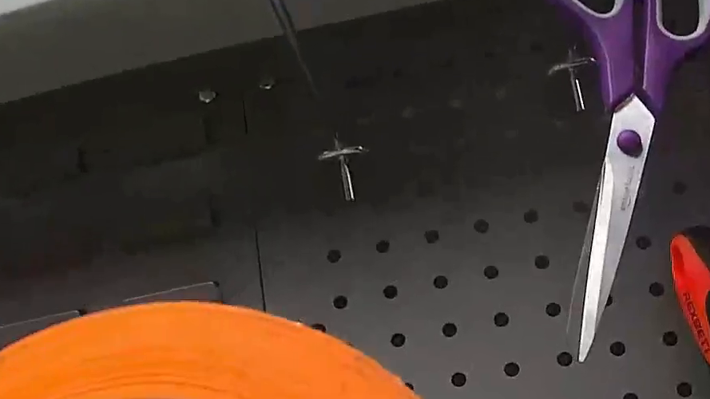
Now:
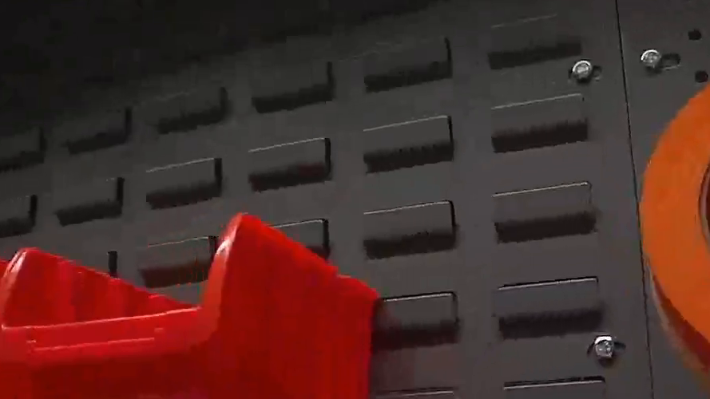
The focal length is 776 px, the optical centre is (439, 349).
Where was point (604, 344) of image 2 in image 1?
out of view
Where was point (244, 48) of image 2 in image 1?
out of view
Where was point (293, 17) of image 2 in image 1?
out of view
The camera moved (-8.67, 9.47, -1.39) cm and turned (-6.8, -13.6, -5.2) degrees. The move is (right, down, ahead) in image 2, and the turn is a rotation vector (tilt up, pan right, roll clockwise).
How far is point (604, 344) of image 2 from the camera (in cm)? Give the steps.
Match in image 1: out of view, so can't triangulate
Estimated depth ≈ 37.1 cm
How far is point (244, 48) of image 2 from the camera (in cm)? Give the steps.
Match in image 1: out of view, so can't triangulate
Estimated depth ≈ 47.9 cm
